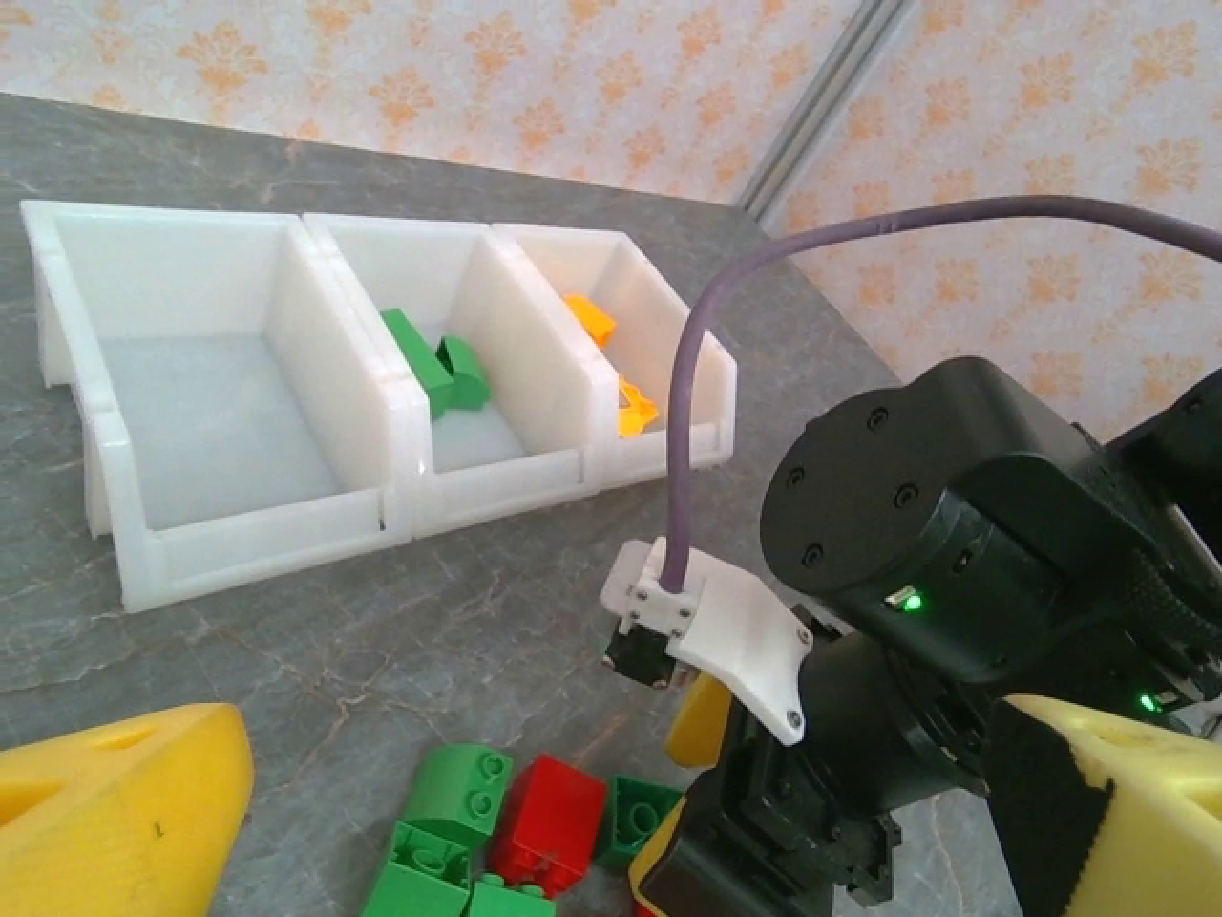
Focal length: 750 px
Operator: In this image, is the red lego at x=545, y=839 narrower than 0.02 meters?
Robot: no
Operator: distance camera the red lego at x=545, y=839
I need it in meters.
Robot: 0.287 meters from the camera.
